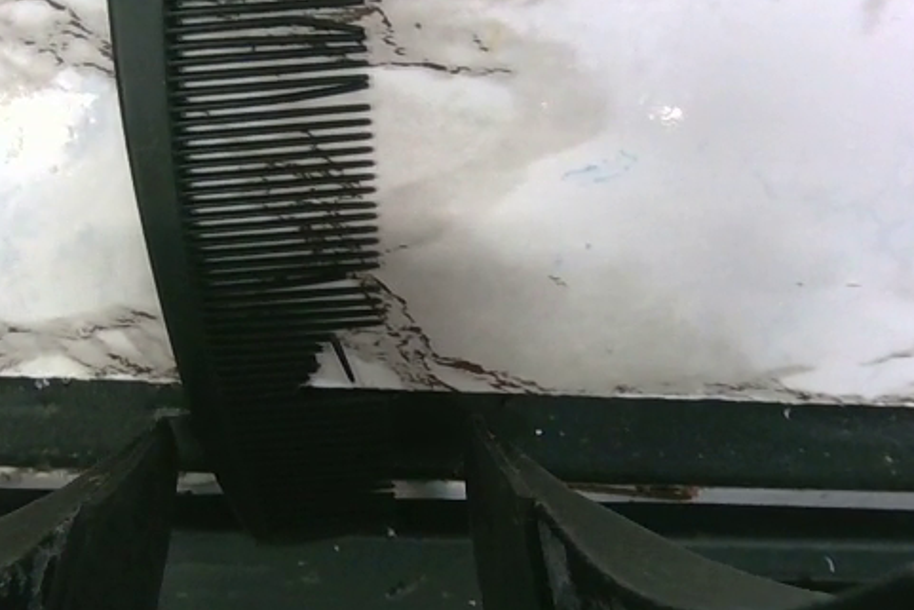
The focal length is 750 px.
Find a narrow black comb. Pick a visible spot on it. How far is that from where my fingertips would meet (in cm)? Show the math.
Where the fingertips would meet: pixel (320, 450), depth: about 14.9 cm
Narrow black comb: pixel (238, 0), depth: about 10.1 cm
Ahead = object depth - fingertip depth = 10.1 - 14.9 = -4.8 cm
Right of the fingertips: about -0.9 cm
Down from the fingertips: about -6.7 cm
Straight-line distance = sqrt(ahead^2 + right^2 + down^2) = sqrt((-4.8)^2 + (-0.9)^2 + (-6.7)^2) = 8.3 cm
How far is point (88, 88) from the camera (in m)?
0.107
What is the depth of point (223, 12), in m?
0.101
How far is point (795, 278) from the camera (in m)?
0.123
